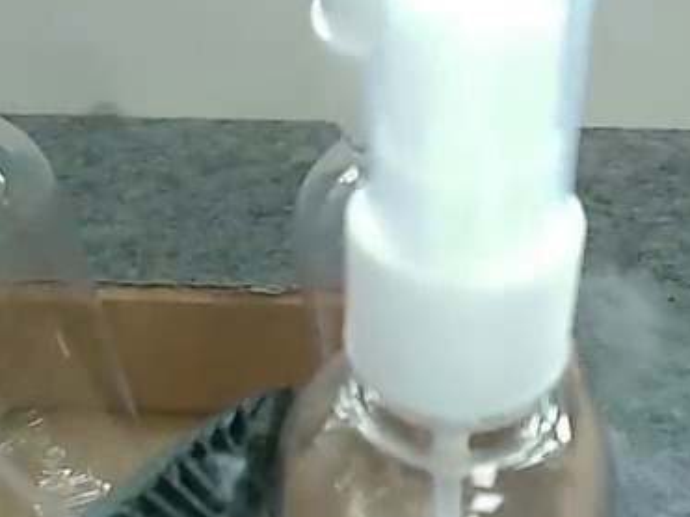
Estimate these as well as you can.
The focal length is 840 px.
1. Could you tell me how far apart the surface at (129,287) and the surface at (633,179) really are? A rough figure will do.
182 mm
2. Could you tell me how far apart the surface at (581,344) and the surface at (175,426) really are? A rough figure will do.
112 mm
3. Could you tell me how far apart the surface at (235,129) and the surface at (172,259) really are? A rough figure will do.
89 mm
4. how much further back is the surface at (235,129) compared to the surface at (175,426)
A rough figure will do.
131 mm
